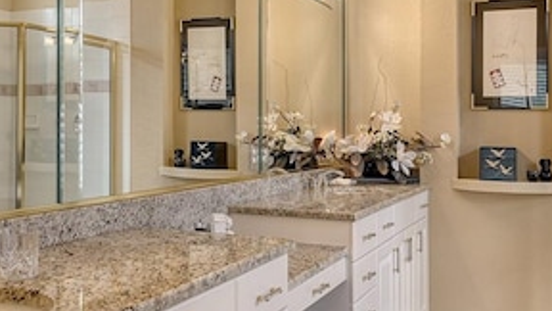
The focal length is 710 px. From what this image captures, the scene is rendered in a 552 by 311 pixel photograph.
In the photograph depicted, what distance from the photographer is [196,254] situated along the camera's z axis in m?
1.84

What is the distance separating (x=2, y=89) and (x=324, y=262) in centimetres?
124

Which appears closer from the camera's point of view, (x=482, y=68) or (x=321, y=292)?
(x=321, y=292)

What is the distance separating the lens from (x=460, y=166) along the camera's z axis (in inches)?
176

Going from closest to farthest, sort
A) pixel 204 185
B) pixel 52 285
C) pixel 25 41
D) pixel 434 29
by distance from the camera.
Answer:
pixel 52 285, pixel 25 41, pixel 204 185, pixel 434 29

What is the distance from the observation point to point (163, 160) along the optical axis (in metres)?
2.61

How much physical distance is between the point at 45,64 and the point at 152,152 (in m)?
0.64

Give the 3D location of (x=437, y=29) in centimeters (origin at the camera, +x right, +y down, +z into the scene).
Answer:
(96, -76, 439)

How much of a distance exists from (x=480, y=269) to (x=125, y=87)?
2.77 metres

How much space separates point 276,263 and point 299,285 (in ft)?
0.91

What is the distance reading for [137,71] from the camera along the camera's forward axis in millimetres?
2442

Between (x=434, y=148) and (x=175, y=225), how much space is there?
2283mm

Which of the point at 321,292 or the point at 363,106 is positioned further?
the point at 363,106

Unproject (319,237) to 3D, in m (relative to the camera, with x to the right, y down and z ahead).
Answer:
(0.17, 0.32, 2.89)

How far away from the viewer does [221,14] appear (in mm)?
3124

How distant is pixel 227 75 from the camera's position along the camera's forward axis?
3.19 meters

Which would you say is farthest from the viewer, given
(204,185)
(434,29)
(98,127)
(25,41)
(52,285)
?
(434,29)

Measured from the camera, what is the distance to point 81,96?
2155 mm

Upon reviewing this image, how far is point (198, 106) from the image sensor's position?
2917 millimetres

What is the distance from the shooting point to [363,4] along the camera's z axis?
4.62 m

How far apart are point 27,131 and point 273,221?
4.22 ft

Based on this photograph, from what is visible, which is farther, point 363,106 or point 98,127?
point 363,106

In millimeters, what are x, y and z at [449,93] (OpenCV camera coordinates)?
(1018, -374, 4364)
